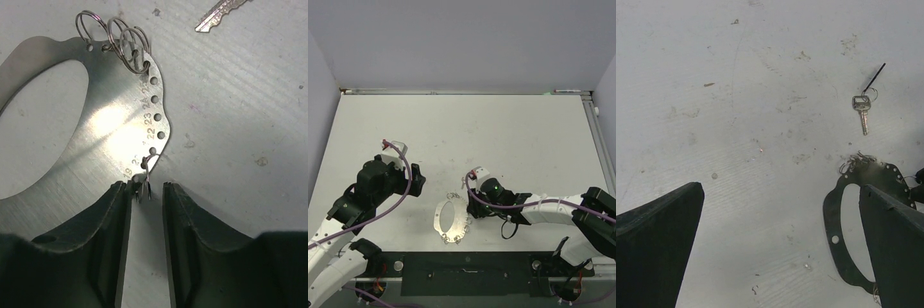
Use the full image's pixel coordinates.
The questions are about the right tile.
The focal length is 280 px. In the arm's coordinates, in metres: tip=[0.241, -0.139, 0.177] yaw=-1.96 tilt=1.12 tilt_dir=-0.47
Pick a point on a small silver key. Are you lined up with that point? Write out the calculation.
Small silver key: at (863, 115)
Spot straight below the gripper: (759, 205)
Offset right in the image ≈ 0.127 m
Offset up in the image ≈ 0.116 m
Image right, in the arm's axes = (cos(yaw), sin(yaw)) = (cos(-1.96), sin(-1.96)) = (-0.379, -0.925)
Image up, in the arm's axes = (-sin(yaw), cos(yaw)) = (0.925, -0.379)
Move = offset right * image right + offset up * image up = 0.127 * (-0.379, -0.925) + 0.116 * (0.925, -0.379) = (0.059, -0.161) m
Goal = tip + move = (0.241, -0.139) + (0.059, -0.161) = (0.300, -0.300) m
Length of the move = sqrt(0.059^2 + (-0.161)^2) = 0.171 m
Lined up (within 0.02 m)? 0.171 >= 0.02, so no
